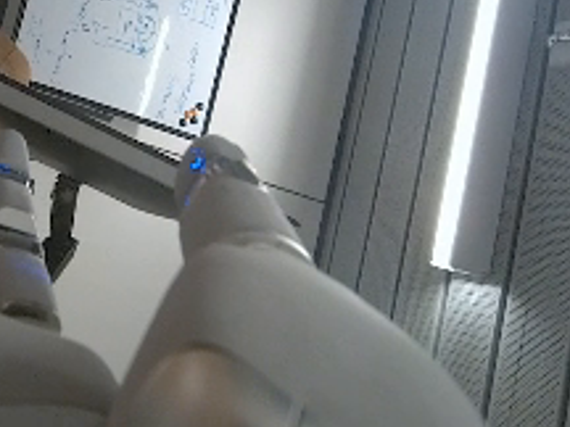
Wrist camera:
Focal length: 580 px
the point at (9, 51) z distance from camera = 1.8 m
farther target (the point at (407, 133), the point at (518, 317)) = The point at (407, 133)
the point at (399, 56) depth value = 2.6 m
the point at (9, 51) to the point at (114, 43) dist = 0.4 m
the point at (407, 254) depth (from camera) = 2.3 m
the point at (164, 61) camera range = 2.1 m
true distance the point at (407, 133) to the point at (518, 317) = 0.7 m
